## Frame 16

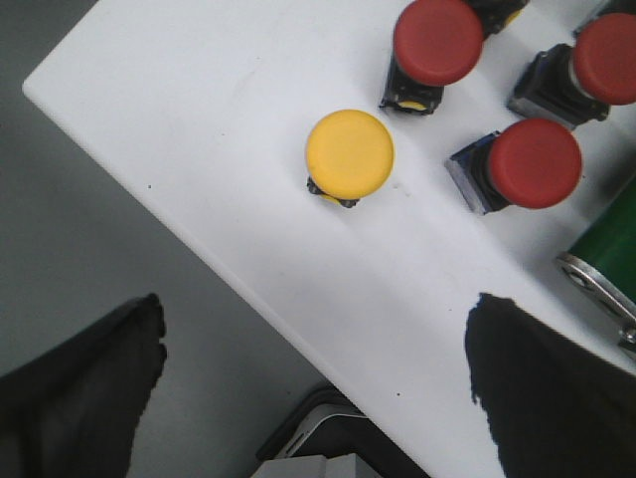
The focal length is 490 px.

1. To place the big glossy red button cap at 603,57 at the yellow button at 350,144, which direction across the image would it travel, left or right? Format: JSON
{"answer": "left"}
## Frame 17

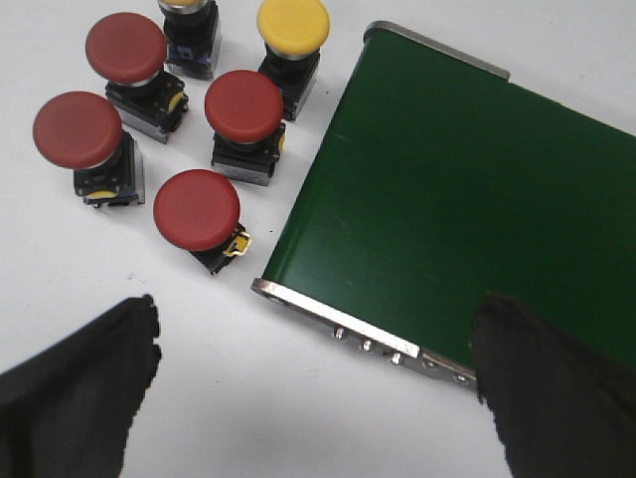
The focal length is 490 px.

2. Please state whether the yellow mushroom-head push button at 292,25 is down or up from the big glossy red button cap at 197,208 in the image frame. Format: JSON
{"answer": "up"}
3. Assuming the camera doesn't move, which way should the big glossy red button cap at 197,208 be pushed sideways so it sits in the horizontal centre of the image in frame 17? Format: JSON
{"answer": "right"}
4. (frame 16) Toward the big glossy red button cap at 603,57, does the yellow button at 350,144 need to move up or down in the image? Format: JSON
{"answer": "up"}
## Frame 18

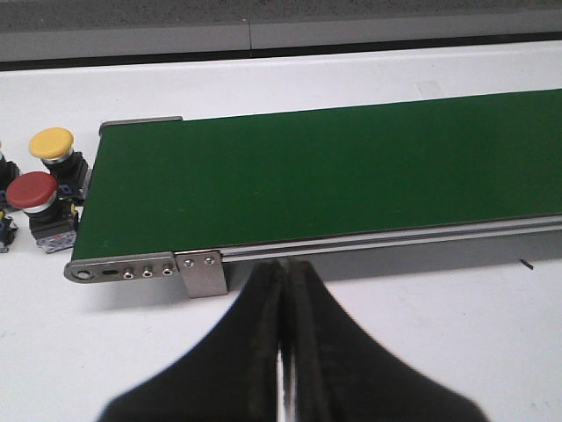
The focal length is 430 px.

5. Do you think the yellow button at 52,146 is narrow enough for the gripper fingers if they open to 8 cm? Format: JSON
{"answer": true}
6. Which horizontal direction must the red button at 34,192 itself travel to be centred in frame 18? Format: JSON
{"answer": "right"}
